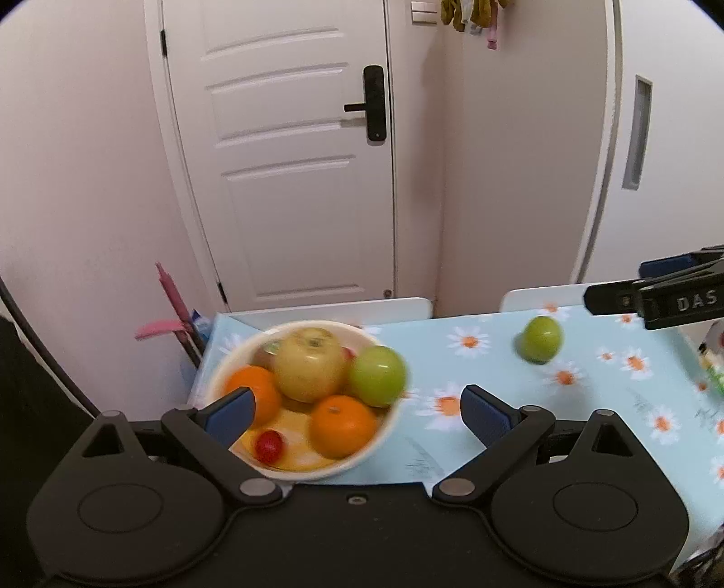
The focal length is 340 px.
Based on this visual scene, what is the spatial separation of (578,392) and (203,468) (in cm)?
39.4

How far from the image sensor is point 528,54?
0.44m

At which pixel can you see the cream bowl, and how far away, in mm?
(313, 472), 251 mm

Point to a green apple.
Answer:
[378, 375]

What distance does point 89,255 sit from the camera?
0.63 metres

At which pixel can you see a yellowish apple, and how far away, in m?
(310, 364), 0.287 m

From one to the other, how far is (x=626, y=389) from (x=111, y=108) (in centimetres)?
128.0

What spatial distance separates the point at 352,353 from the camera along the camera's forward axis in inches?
14.87

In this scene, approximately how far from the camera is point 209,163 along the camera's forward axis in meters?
1.06

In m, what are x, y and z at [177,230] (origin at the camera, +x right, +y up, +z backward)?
(-0.683, 0.312, -1.118)

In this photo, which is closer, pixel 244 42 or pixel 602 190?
pixel 602 190

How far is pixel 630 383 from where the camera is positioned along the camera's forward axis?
31.9 cm

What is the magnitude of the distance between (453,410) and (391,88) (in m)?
1.05

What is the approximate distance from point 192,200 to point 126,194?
36.3cm

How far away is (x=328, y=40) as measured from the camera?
82.5 centimetres

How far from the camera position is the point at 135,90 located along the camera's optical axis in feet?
2.37

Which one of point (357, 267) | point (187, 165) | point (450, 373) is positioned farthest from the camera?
point (357, 267)

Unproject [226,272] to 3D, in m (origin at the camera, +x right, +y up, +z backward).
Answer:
(-0.562, 0.171, -1.355)

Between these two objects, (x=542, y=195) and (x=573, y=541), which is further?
(x=542, y=195)

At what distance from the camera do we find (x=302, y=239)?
1.29 m

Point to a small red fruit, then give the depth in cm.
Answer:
(269, 445), 27.4 cm
